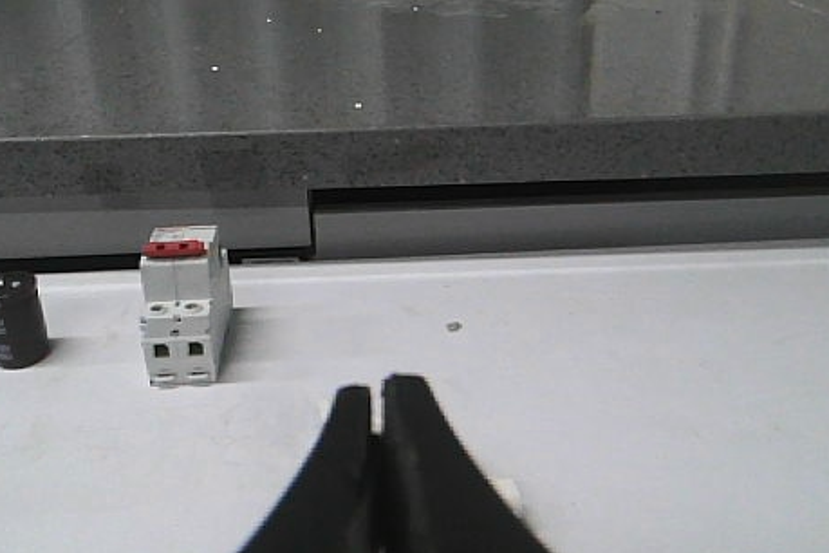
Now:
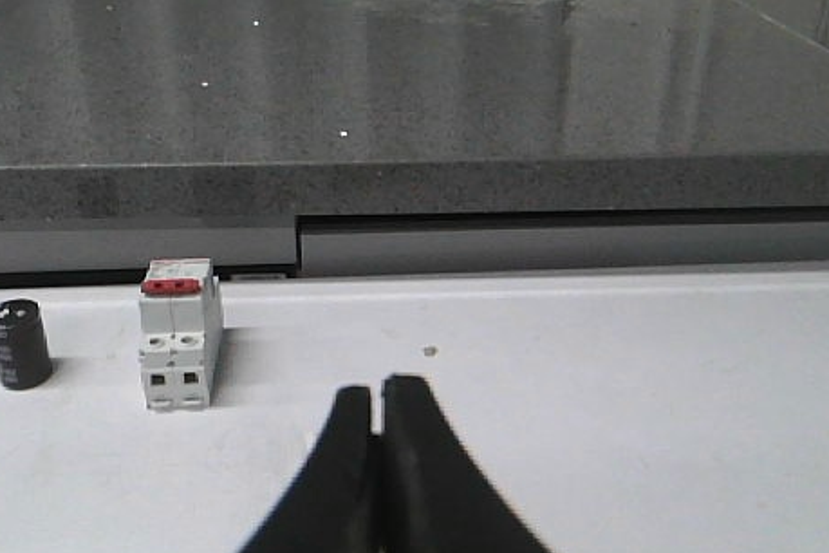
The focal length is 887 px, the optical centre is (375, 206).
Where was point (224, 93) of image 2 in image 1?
[235, 75]
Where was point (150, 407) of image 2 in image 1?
[153, 382]
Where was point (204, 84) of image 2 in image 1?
[215, 68]
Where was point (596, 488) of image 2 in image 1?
[641, 457]
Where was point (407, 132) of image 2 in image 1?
[425, 104]
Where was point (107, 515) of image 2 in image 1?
[102, 488]
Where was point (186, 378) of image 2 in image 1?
[191, 349]
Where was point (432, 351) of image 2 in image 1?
[456, 327]
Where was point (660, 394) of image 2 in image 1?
[706, 364]
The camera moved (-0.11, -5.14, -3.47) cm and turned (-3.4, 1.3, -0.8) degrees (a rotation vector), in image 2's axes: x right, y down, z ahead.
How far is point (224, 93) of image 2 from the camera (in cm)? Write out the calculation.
Same point in image 1: (235, 75)
Lens distortion: small
Corrected for the turn = (235, 75) rotated by (3.4, -1.3, 0.8) degrees = (215, 18)
Disparity in y = 18 − 93 = -75 px
Pixels from centre = 18 − 206 = -188 px
Depth = (focal length × move down − pixels from centre × move ahead) ÷ disparity = (887 × (-5.14) − (-188) × (-3.47)) ÷ (-75) = (-4559.18 − 652.36) ÷ (-75) = -5211.54 ÷ (-75) = 69.5 cm
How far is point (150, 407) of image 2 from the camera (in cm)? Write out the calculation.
Same point in image 1: (153, 382)
Lens distortion: small
Corrected for the turn = (153, 382) rotated by (3.4, -1.3, 0.8) degrees = (132, 326)
Disparity in y = 326 − 407 = -81 px
Pixels from centre = 326 − 206 = 120 px
Depth = (focal length × move down − pixels from centre × move ahead) ÷ disparity = (887 × (-5.14) − 120 × (-3.47)) ÷ (-81) = (-4559.18 − (-416.4)) ÷ (-81) = -4142.78 ÷ (-81) = 51.1 cm
